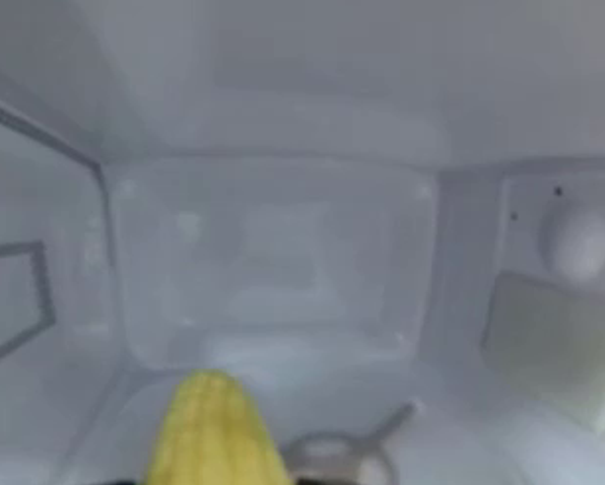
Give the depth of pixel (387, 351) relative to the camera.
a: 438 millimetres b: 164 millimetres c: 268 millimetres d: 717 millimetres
c
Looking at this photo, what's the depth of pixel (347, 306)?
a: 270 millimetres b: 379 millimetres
a
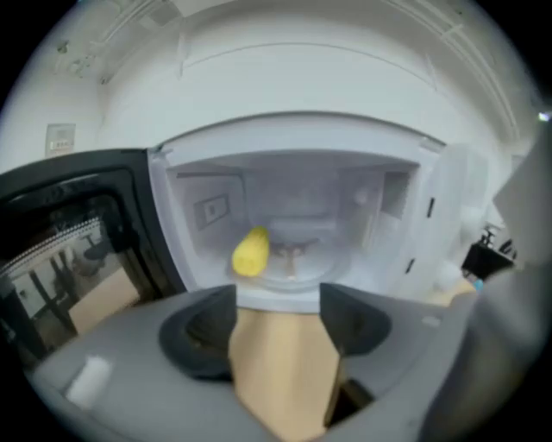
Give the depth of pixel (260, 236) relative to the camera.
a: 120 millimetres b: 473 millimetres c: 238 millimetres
c
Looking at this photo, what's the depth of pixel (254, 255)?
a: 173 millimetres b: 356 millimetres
a
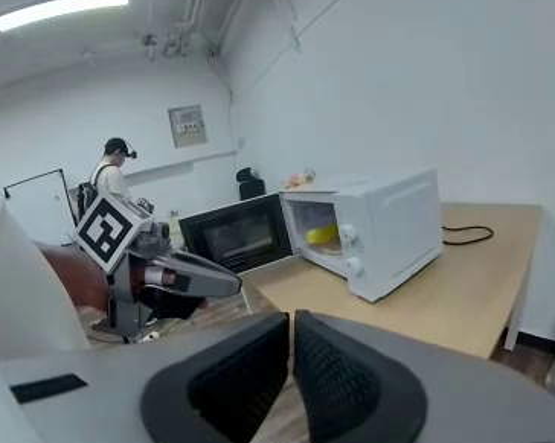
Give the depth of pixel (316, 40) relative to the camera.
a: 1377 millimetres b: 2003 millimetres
a
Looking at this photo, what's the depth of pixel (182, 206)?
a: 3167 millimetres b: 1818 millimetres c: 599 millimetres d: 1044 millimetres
a
